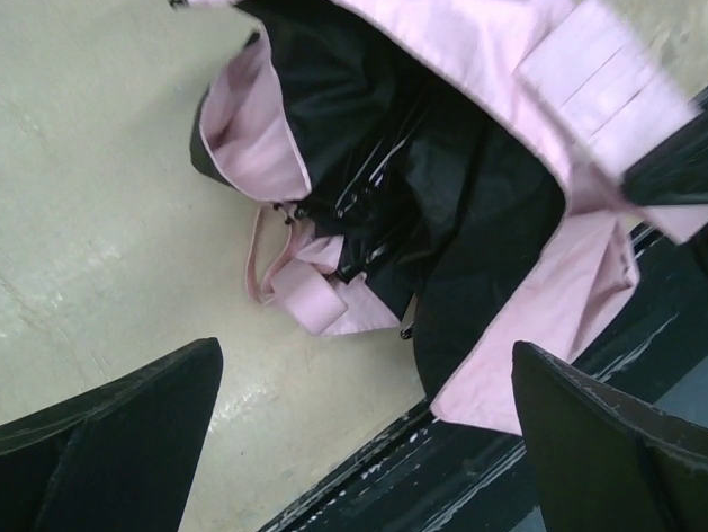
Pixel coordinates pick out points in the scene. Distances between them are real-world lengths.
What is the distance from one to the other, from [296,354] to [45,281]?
140 mm

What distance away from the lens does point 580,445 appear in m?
0.09

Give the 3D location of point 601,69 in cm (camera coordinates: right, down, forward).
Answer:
(7.7, -6.1, 14.5)

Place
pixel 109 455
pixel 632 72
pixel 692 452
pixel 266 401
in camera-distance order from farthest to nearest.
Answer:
pixel 266 401 → pixel 632 72 → pixel 109 455 → pixel 692 452

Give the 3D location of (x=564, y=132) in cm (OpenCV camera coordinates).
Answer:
(7.0, -4.4, 15.6)

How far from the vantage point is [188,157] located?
27.4 centimetres

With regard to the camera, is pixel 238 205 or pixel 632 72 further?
pixel 238 205

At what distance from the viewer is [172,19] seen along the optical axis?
0.26 metres

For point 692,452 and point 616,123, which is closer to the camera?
point 692,452

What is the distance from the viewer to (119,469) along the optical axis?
0.310 ft

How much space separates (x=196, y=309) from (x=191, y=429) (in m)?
0.17

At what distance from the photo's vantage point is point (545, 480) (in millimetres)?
113

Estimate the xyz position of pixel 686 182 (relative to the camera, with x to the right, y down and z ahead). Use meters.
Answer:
(0.106, -0.027, 0.147)

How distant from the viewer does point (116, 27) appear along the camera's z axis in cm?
25.8

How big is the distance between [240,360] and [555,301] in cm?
18.9

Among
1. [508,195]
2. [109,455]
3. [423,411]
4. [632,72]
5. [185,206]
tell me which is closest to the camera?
[109,455]

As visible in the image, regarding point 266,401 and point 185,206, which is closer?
point 185,206

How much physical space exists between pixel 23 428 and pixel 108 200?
208 mm

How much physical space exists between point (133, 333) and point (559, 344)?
24.3 cm

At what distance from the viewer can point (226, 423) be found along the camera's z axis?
298mm

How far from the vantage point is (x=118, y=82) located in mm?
262

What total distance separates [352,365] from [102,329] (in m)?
0.14

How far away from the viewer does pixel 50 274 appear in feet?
0.87
